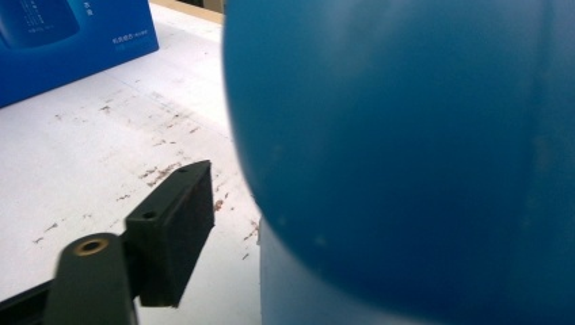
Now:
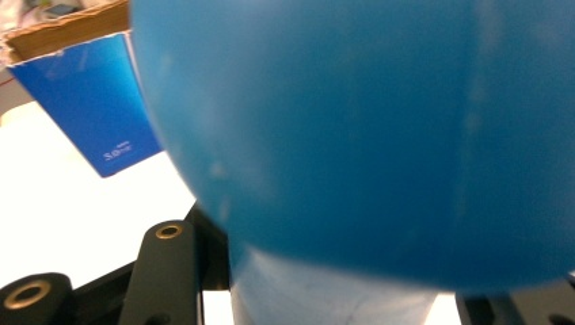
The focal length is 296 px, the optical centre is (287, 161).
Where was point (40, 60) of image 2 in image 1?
out of view
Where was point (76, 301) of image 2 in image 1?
on the gripper
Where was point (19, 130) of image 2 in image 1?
out of view
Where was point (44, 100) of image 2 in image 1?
out of view
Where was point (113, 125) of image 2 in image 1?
out of view
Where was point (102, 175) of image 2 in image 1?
out of view
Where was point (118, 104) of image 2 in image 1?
out of view
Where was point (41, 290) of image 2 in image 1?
on the gripper
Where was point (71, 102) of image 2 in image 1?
out of view
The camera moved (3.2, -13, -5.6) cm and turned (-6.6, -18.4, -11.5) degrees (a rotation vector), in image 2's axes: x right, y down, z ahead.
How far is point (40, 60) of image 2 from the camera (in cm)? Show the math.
Same point in image 1: out of view, so can't triangulate
Depth ≈ 27.2 cm
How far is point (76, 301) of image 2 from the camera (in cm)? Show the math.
Same point in image 1: it moves with the camera, so can't triangulate
Depth ≈ 6.4 cm
